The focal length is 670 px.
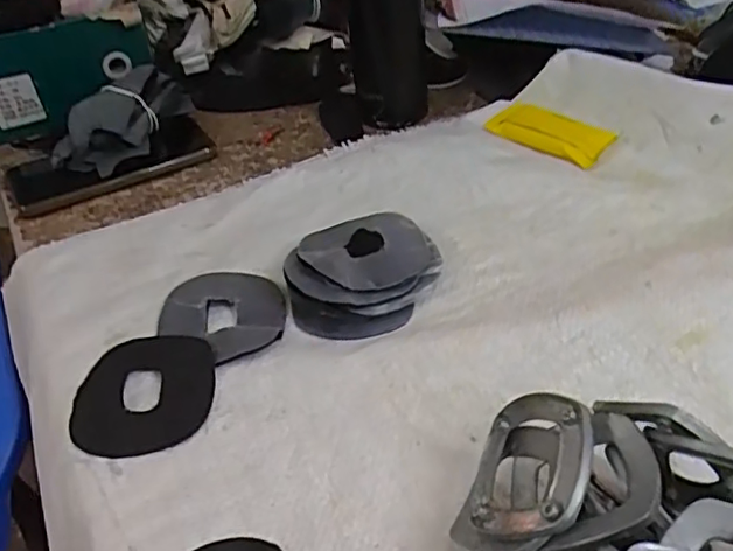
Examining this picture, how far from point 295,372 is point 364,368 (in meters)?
0.041

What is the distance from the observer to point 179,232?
495mm

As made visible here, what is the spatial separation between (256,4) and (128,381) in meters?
0.491

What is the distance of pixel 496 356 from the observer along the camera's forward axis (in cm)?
37.0

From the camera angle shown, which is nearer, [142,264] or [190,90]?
[142,264]

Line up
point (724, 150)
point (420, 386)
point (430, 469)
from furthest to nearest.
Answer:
point (724, 150), point (420, 386), point (430, 469)

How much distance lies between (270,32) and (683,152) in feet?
1.434

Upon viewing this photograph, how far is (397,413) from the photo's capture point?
0.358 m

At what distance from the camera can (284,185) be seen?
52.7 centimetres

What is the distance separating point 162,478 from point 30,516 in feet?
2.515

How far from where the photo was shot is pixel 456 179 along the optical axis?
517 mm

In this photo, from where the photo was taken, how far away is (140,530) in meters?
0.314

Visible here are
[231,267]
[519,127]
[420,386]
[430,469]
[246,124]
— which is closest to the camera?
[430,469]

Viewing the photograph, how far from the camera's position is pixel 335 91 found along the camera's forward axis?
0.676 meters

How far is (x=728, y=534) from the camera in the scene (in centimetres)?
23.1

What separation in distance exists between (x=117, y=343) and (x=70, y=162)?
0.218 m

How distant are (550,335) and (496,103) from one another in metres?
0.293

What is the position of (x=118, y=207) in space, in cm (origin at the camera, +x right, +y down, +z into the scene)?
(-19.5, -5.4, 52.5)

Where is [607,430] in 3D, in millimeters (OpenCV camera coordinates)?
(100, 64, 278)

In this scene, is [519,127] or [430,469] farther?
[519,127]

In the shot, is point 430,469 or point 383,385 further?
point 383,385

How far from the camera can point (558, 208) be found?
0.488 meters

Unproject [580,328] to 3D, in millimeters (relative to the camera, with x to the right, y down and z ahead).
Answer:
(120, 30, 374)
